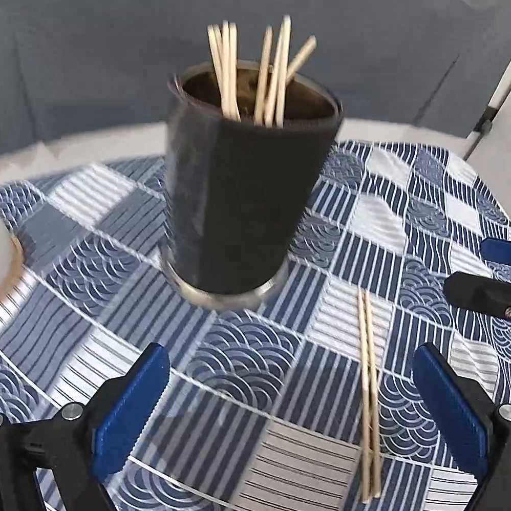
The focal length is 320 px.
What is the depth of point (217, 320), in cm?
24.4
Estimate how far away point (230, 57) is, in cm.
17.7
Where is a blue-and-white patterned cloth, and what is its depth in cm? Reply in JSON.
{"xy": [249, 444], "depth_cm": 19.1}
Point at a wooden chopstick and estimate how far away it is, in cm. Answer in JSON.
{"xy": [368, 308], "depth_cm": 28.9}
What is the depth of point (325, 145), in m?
0.166
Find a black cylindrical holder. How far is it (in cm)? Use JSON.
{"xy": [240, 183], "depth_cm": 16.2}
